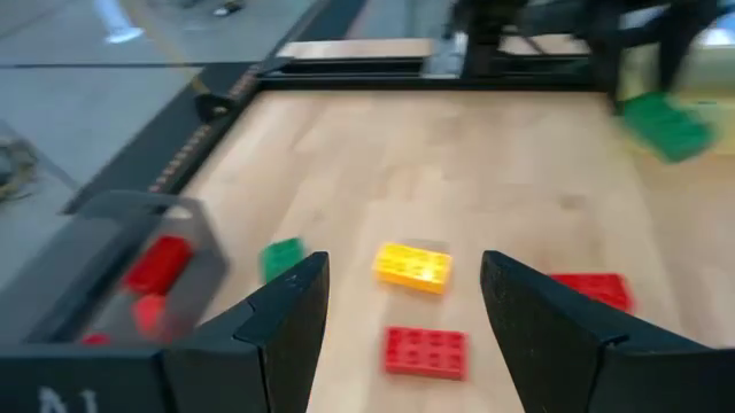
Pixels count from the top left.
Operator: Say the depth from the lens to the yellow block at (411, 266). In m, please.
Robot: 0.338 metres
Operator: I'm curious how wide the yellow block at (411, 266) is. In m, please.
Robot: 0.037 metres
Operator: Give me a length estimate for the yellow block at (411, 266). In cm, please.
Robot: 6.9 centimetres
